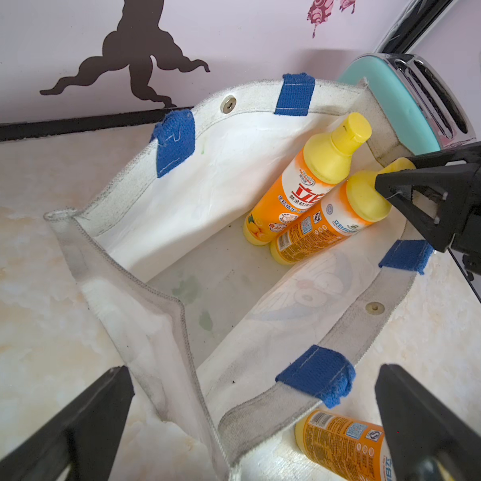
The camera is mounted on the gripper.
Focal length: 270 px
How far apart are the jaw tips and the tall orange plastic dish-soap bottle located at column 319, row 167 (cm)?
Something like 22.0 cm.
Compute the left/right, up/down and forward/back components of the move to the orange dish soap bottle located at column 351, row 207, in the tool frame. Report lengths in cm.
Shift 10.7 cm to the right, 2.1 cm down and 20.3 cm forward.
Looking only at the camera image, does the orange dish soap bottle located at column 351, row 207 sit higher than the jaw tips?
Yes.
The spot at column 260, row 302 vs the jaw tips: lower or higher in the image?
The spot at column 260, row 302 is higher in the image.
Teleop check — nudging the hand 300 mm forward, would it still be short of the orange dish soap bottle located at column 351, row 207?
No.
